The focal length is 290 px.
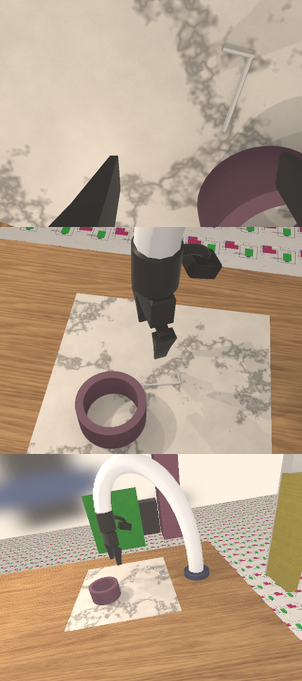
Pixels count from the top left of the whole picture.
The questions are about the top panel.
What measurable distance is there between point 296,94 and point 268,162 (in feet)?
0.159

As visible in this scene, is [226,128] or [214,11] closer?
[214,11]

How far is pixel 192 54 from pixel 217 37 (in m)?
0.019

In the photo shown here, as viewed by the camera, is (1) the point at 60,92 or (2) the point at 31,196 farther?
(2) the point at 31,196

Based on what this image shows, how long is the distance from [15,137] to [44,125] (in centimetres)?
2.3

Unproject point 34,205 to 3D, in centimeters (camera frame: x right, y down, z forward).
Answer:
(-9.0, 7.1, 22.4)

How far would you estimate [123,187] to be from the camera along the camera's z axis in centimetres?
21.5

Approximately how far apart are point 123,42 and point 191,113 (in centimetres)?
6.4

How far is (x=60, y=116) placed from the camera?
19.5 centimetres

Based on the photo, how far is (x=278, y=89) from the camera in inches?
7.25

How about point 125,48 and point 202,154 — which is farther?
point 202,154

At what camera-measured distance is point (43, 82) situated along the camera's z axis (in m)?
0.186

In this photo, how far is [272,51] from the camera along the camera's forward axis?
0.575 ft

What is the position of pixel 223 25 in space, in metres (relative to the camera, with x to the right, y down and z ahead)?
(0.043, -0.053, 0.170)

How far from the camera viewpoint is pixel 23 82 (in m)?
0.187

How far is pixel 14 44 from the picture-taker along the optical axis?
17.8 cm

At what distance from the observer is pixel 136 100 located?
189 mm
